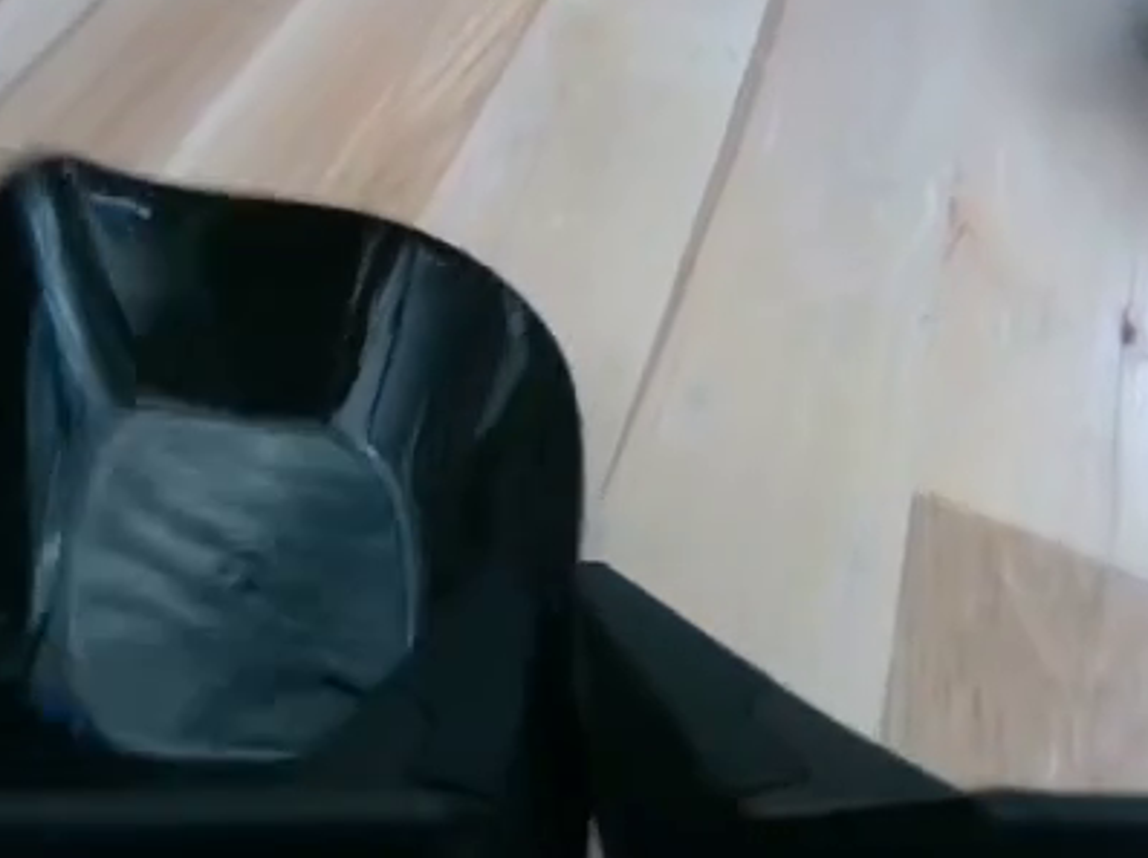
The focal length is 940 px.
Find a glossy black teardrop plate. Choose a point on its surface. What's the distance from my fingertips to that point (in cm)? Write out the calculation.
Where the fingertips would meet: pixel (553, 612), depth ≈ 11.0 cm
Glossy black teardrop plate: pixel (206, 440), depth ≈ 12.5 cm
Ahead = object depth − fingertip depth = 12.5 − 11.0 = 1.5 cm
Right of the fingertips ≈ -4.5 cm
Down from the fingertips ≈ -2.0 cm
Total distance = √(ahead² + right² + down²) = √(1.5² + (-4.5)² + (-2.0)²) = 5.1 cm
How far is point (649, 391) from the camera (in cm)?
14.5
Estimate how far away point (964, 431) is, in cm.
14.8
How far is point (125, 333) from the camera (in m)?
0.127
